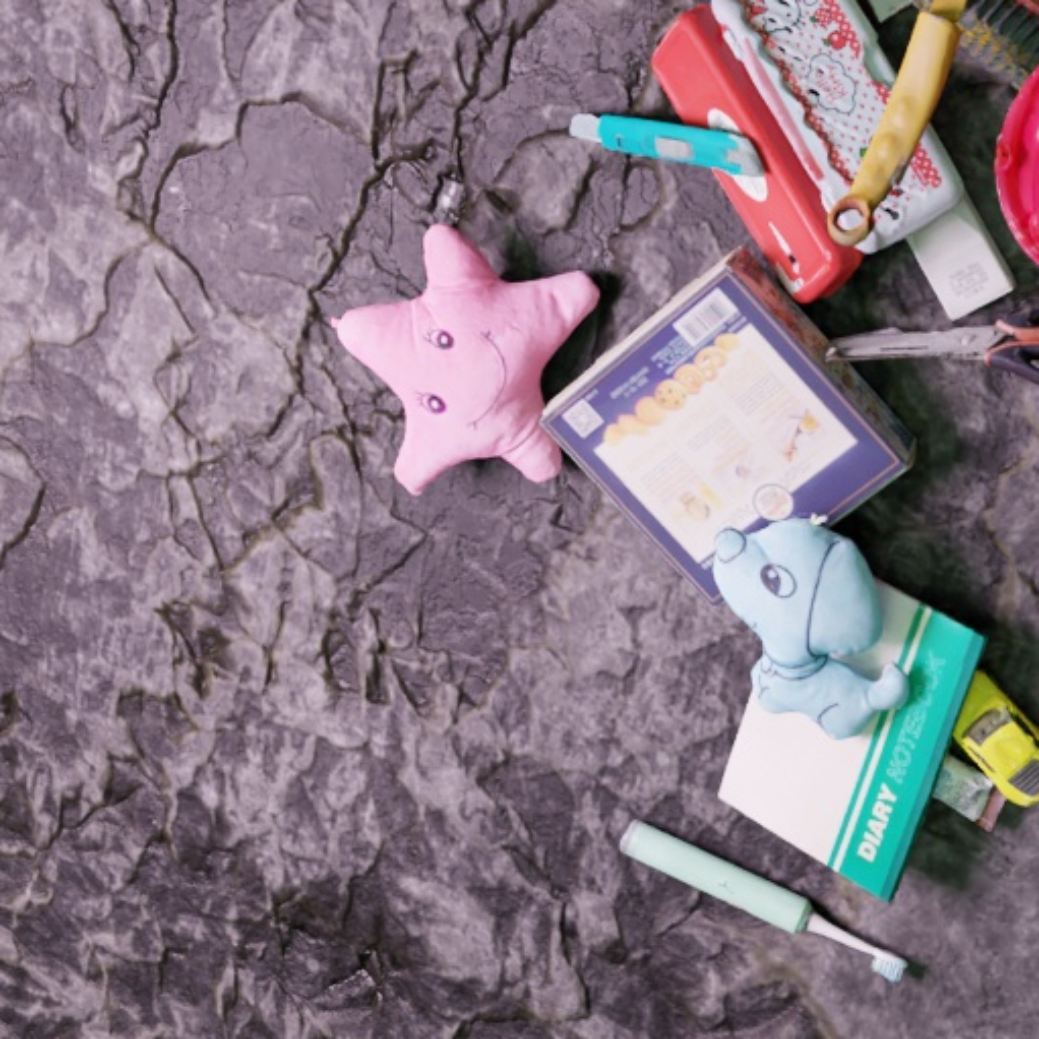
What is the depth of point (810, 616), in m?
1.211
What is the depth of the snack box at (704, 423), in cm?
124.8
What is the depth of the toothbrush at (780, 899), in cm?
134.5
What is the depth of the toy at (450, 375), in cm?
129.9
